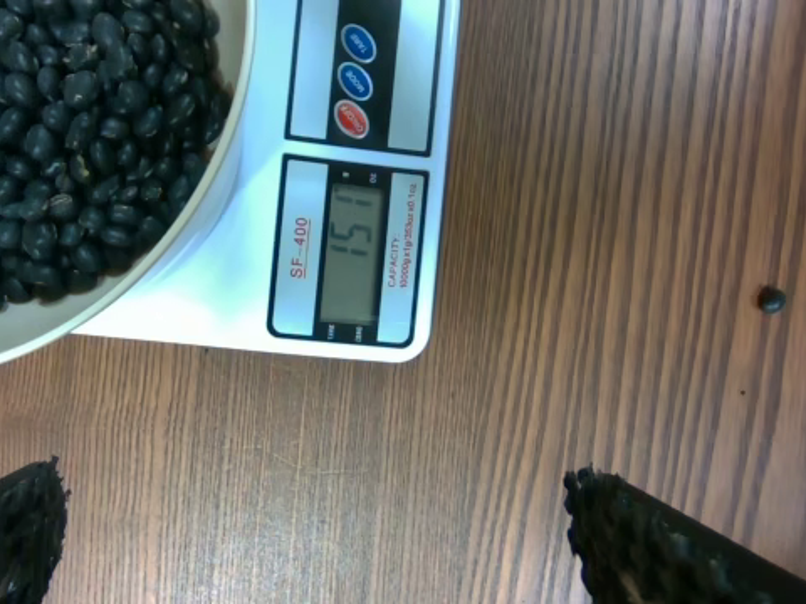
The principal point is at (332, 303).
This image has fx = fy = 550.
Roughly where is the display relative to the camera, in inches? Use x forward, y left, z up for the axes and give x, y, z.
Answer: [8.0, -0.3, 0.4]
